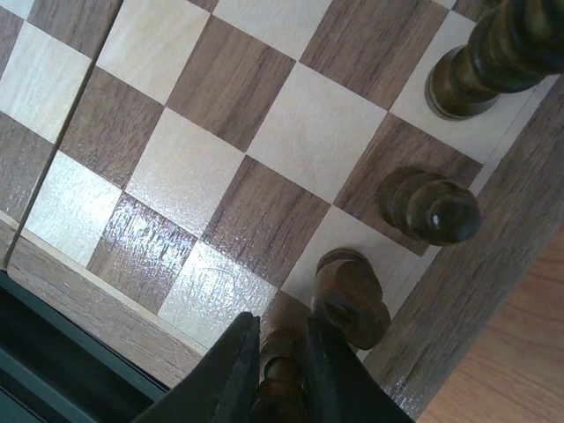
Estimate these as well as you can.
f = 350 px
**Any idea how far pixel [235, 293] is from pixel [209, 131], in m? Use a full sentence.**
The vector from pixel [235, 293] to pixel [209, 131] has a length of 0.05 m.

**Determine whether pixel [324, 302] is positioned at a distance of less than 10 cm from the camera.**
yes

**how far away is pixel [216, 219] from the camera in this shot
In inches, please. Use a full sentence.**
Pixel [216, 219] is at a depth of 4 in.

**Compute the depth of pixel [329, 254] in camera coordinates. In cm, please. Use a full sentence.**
Measured from the camera, pixel [329, 254] is 10 cm away.

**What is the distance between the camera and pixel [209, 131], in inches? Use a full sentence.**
The distance between the lens and pixel [209, 131] is 4 in.

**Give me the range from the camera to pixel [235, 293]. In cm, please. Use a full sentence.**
Along the camera's viewing axis, pixel [235, 293] is 11 cm out.

